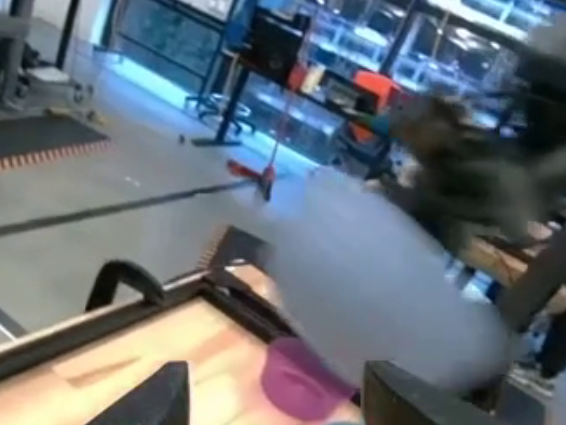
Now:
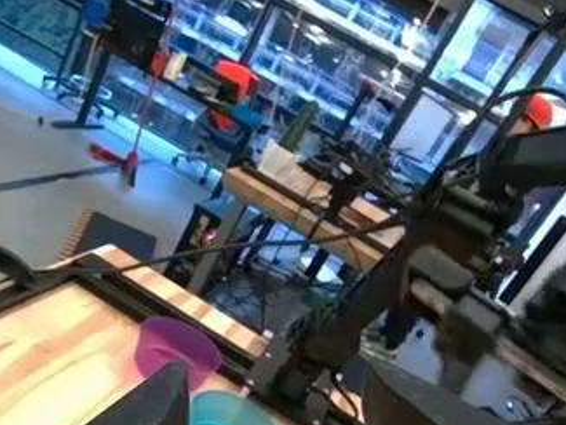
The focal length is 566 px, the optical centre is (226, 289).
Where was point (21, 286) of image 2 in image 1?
[149, 301]
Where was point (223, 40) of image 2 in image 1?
[362, 52]
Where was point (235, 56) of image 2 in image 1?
[375, 67]
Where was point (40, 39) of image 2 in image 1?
[185, 62]
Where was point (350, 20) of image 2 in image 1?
[503, 21]
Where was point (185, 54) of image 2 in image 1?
[323, 67]
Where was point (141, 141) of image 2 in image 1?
[278, 156]
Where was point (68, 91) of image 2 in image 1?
[209, 110]
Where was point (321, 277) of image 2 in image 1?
[468, 298]
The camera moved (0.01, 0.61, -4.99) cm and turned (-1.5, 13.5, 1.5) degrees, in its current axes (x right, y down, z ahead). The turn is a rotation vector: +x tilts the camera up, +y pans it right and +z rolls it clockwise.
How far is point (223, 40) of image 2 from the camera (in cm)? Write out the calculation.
In image 1: (362, 52)
Lens distortion: small
With the camera's turn undone = (362, 52) rotated by (1.5, -13.5, -1.5) degrees = (221, 39)
Parallax in x = 221 − 223 = -2 px, too small to triangulate
Depth ≈ 464.5 cm
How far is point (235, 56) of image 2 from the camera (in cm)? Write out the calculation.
In image 1: (375, 67)
Lens distortion: small
With the camera's turn undone = (375, 67) rotated by (1.5, -13.5, -1.5) degrees = (233, 55)
Parallax in x = 233 − 235 = -2 px, too small to triangulate
Depth ≈ 465.1 cm
